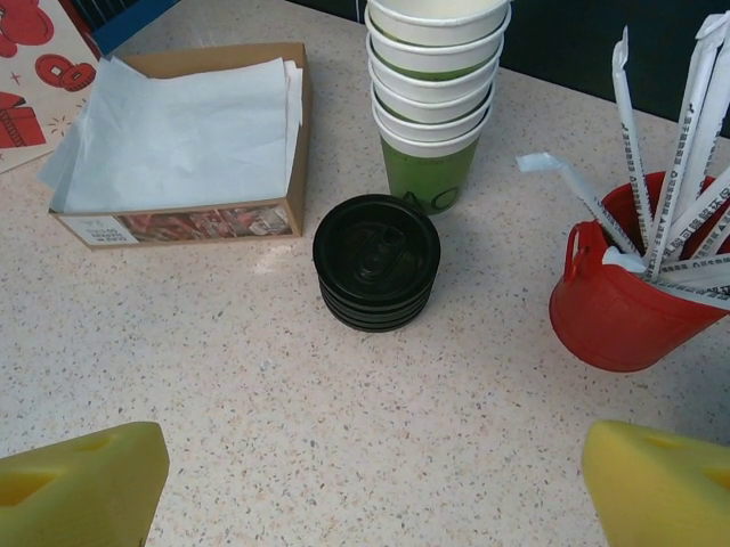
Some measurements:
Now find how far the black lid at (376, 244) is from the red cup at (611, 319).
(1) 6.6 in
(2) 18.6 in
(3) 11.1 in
(1)
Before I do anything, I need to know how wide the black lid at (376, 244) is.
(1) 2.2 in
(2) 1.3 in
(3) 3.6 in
(3)
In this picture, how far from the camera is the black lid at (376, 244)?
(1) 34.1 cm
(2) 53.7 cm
(1)
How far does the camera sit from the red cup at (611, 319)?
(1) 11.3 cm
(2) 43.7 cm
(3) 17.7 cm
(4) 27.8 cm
(4)
